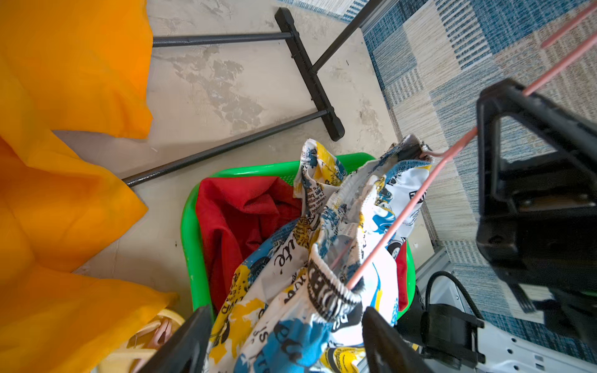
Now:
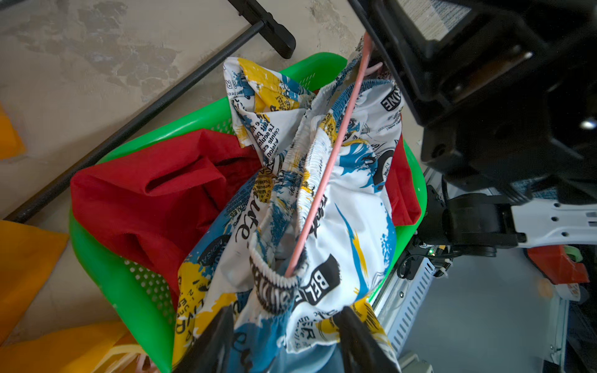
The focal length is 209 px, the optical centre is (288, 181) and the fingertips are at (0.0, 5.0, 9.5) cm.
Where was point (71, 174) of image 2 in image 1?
[169, 167]
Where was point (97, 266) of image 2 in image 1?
[188, 244]
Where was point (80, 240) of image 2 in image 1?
[187, 222]
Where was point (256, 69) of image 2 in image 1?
[324, 152]
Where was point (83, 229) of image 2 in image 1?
[194, 215]
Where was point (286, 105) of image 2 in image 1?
[335, 182]
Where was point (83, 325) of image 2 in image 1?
[137, 284]
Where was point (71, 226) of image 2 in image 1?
[185, 209]
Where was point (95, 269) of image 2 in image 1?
[187, 246]
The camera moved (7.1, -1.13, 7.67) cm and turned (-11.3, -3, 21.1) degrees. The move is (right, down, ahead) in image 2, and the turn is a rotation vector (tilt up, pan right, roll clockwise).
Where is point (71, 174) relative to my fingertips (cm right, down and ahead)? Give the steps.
Same point in image 1: (169, 167)
Lens distortion: small
Without the rotation = (169, 167) rotated by (11.3, 3, -21.1) degrees = (177, 168)
Disparity in x = 177 - 71 = 106 px
Pixels from centre = 177 - 288 = -111 px
Depth = (focal length · move right - pixels from centre · move ahead) / disparity = (209 · 7.1 - (-111) · 7.67) / 106 = (1483.9 - (-851.37)) / 106 = 2335.27 / 106 = 22.0 cm
Right of the camera = (x - centre x) · depth / focal length = (71 - 288) · 22.0 / 209 = -22.8 cm
Down from the camera = (y - centre y) · depth / focal length = (174 - 181) · 22.0 / 209 = -0.7 cm
From the fingertips = (right, down, depth) - fingertips = (-22.8, -0.7, 22.0) - (0.0, 5.0, 9.5) = (-22.8, -5.7, 12.5) cm
Between the fingers? no
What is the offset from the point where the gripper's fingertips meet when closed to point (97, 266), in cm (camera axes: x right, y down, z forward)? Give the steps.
Same point in image 1: (188, 244)
Lens distortion: small
Without the rotation = (188, 244) rotated by (11.3, 3, -21.1) degrees = (226, 228)
Disparity in x = 226 - 97 = 129 px
Pixels from centre = 226 - 288 = -62 px
Depth = (focal length · move right - pixels from centre · move ahead) / disparity = (209 · 7.1 - (-62) · 7.67) / 129 = (1483.9 - (-475.54)) / 129 = 1959.44 / 129 = 15.2 cm
Right of the camera ≈ -13.9 cm
Down from the camera ≈ 5.8 cm
From the fingertips = (right, down, depth) - fingertips = (-13.9, 5.8, 15.2) - (0.0, 5.0, 9.5) = (-13.9, 0.8, 5.7) cm
Between the fingers? no
